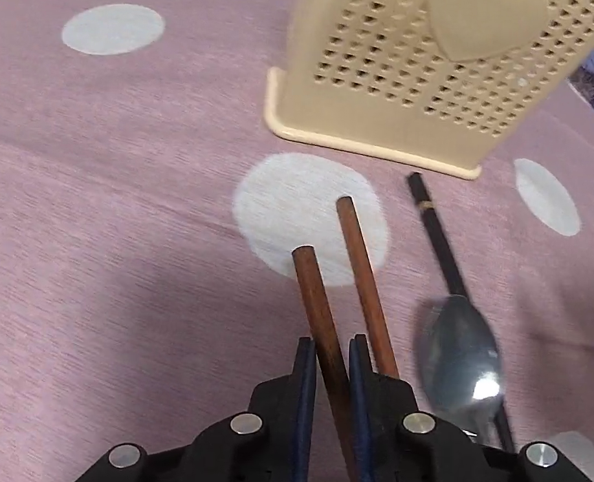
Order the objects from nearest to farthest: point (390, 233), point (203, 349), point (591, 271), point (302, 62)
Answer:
1. point (203, 349)
2. point (302, 62)
3. point (390, 233)
4. point (591, 271)

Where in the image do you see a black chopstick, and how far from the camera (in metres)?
[436,234], 0.184 metres

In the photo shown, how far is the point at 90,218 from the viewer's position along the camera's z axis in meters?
0.143

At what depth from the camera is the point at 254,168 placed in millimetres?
178

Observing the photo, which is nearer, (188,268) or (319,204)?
(188,268)

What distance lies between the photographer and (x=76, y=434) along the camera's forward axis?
10.3 centimetres

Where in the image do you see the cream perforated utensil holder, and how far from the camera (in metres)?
(436,46), 0.146 metres

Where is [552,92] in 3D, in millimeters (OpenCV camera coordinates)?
(294, -177, 369)

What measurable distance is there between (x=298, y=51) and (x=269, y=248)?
85 millimetres

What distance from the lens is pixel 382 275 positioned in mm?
167

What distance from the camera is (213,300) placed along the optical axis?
141mm

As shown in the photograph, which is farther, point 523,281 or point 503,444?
point 523,281

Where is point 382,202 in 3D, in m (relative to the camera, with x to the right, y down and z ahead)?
(0.041, -0.019, 0.189)

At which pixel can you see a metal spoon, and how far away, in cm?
(459, 356), 13.6 cm

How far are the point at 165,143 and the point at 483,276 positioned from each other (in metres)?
0.166

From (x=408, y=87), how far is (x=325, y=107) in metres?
0.040

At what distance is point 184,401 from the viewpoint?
0.119 metres

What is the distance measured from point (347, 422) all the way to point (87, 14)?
0.285 meters

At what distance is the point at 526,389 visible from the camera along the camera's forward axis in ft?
0.509

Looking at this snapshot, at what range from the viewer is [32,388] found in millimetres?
105
